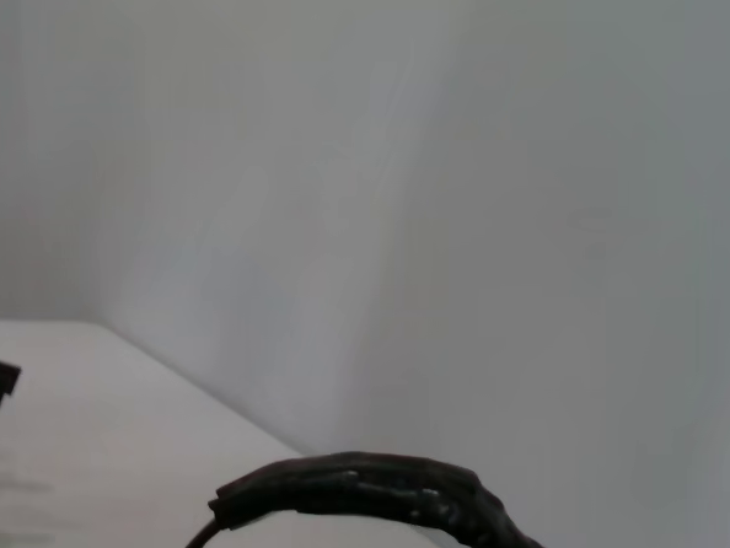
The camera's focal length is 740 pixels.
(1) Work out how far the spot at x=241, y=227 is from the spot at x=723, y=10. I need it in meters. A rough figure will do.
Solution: 0.44 m
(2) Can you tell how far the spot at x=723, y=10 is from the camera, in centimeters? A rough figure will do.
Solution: 40 cm
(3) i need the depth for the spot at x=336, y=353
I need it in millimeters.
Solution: 605 mm
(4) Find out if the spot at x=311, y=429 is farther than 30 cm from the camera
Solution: Yes
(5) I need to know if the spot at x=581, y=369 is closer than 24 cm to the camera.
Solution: No
